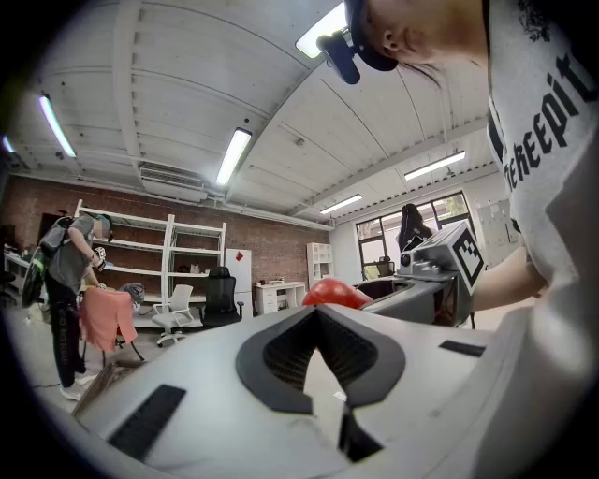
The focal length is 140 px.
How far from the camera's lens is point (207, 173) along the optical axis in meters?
2.159

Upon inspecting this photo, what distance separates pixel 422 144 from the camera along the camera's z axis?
5.649 feet

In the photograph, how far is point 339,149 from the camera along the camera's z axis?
201.1cm

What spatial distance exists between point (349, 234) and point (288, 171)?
3033mm

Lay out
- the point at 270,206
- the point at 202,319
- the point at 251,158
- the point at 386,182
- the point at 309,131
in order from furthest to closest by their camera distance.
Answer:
1. the point at 270,206
2. the point at 386,182
3. the point at 251,158
4. the point at 309,131
5. the point at 202,319

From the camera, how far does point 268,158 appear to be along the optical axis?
2.109 metres

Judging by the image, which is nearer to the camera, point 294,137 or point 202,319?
point 202,319

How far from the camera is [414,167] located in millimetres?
2354

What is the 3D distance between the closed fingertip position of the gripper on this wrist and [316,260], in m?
4.382

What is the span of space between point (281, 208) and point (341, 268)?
279.8cm

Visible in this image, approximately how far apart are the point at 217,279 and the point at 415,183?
460.5 cm

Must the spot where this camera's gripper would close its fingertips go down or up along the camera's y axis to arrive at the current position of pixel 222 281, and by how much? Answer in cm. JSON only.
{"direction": "down", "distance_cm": 55.7}

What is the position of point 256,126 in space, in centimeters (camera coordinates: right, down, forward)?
(-67.7, -147.5, 149.6)

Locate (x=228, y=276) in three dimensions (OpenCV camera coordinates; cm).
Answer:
(-123.6, 55.9, 198.7)

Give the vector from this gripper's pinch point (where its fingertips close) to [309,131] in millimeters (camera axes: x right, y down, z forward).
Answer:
(-6, -1544, 1557)

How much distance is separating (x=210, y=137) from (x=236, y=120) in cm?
48.3

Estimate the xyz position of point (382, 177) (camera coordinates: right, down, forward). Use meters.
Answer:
(1.576, -1.363, 2.731)

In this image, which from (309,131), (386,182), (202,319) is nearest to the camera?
(202,319)

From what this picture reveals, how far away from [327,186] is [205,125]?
250.3cm

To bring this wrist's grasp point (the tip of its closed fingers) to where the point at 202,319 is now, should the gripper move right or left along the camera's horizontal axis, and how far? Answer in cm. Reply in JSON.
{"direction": "left", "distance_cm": 133.0}

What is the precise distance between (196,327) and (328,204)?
13.296 feet

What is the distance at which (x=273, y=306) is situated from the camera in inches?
110.92

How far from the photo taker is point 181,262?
2099 mm

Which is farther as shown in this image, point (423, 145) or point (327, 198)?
point (327, 198)

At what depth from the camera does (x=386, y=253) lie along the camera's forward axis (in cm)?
392.2

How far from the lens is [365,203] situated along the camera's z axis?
397.4cm

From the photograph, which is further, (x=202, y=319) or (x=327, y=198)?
(x=327, y=198)
